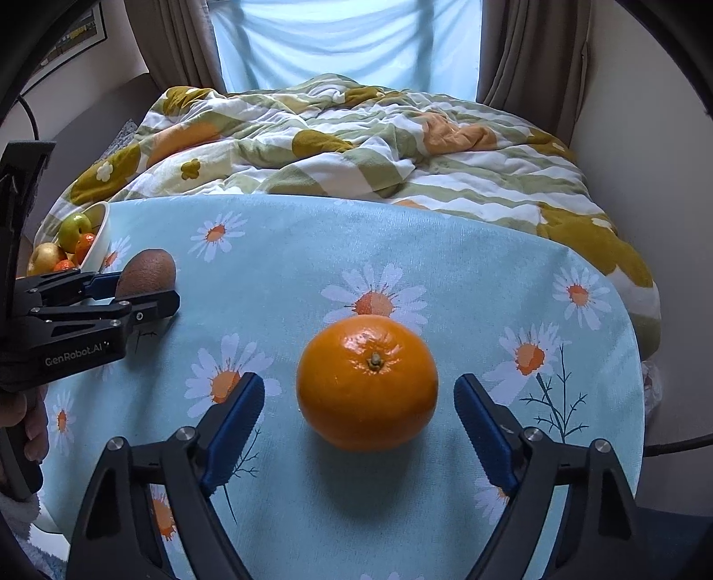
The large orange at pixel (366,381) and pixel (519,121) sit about 42 inches from each other.
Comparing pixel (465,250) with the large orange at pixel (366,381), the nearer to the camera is the large orange at pixel (366,381).
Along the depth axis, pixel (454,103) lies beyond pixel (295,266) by 23 inches.
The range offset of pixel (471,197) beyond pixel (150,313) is 12 inches.
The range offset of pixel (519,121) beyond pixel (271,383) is 21 inches.
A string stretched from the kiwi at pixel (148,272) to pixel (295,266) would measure 4 inches.
